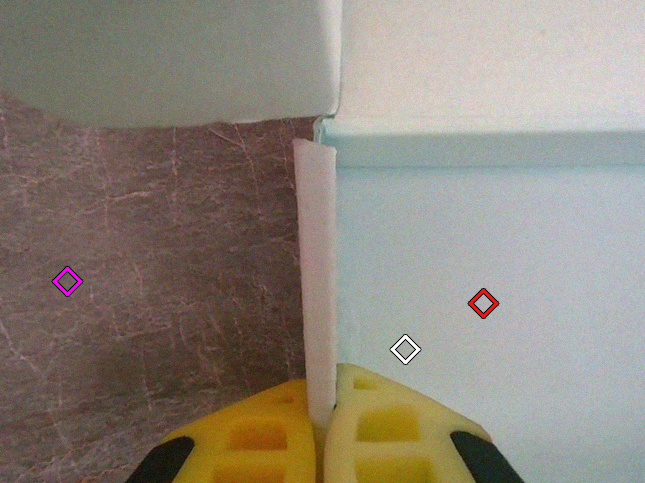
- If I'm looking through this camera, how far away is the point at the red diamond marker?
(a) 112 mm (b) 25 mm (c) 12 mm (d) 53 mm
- a
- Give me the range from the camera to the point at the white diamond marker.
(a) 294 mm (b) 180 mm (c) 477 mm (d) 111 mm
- d
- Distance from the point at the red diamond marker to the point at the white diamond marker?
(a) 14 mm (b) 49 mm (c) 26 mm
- c
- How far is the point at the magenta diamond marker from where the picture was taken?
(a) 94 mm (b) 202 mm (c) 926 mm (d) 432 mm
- a
